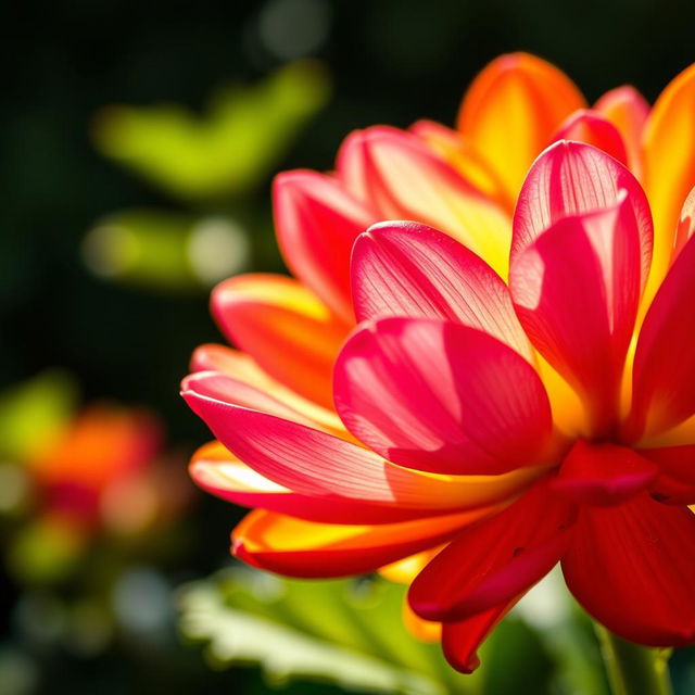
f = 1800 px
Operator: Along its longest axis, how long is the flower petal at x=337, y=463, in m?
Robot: Approx. 0.051 m
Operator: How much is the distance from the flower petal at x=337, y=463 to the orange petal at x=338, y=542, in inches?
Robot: Approx. 0.7 in
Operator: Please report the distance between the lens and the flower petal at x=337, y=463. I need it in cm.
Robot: Approx. 27.2 cm
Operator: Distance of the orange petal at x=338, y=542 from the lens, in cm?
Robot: Approx. 28.2 cm
